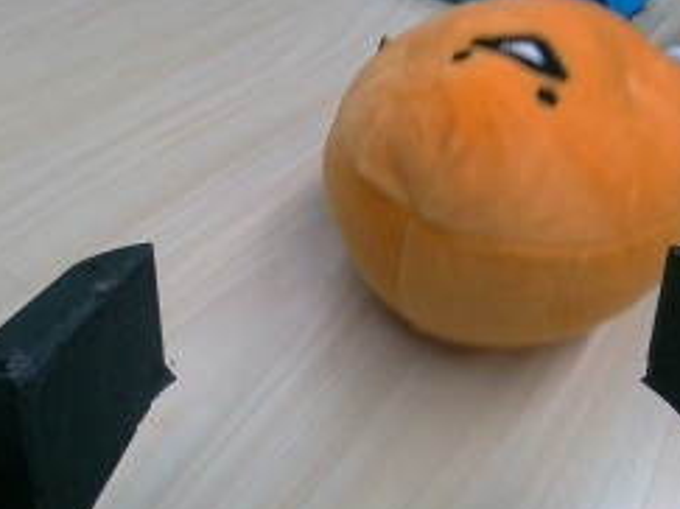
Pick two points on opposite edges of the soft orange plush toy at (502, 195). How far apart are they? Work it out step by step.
Actual span ≈ 11.5 cm
Edges: (420, 331), (612, 15)
Apparent span = √((612 - 420)² + (331 - 15)²) = 370 px
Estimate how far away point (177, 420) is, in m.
0.20
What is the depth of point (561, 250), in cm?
15.9
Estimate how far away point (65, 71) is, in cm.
34.2
